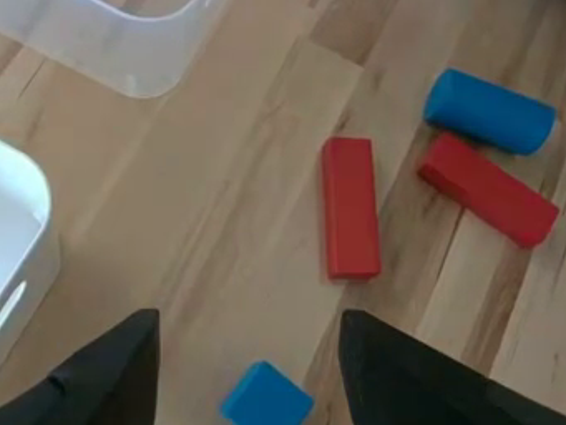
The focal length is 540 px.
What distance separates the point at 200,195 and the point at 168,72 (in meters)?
0.068

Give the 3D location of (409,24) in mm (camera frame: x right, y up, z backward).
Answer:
(77, 118, -358)

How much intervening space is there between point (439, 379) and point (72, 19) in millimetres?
234

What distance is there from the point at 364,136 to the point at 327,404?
0.152m

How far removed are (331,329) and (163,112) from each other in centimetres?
15.2

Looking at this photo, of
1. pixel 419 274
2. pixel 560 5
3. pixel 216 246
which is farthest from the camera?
pixel 560 5

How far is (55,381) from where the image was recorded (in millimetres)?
68

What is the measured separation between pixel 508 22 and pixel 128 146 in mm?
258

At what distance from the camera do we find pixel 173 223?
28.4 cm

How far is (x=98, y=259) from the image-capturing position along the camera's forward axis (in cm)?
26.9

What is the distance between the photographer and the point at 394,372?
85mm

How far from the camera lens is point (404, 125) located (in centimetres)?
33.4

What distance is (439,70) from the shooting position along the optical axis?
352 millimetres

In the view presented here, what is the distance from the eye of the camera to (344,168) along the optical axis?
0.300m

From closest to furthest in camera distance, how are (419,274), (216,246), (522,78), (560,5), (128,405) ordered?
(128,405), (216,246), (419,274), (522,78), (560,5)

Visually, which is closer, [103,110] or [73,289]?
[73,289]

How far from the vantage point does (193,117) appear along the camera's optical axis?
306 millimetres

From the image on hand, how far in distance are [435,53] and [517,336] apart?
6.92 inches

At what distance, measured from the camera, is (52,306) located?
0.257 meters

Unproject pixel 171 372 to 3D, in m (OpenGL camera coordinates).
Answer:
(-0.056, -0.080, -0.260)

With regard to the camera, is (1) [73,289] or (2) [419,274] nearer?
(1) [73,289]

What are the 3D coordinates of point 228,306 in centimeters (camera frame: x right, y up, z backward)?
(-2.9, -4.9, -27.7)
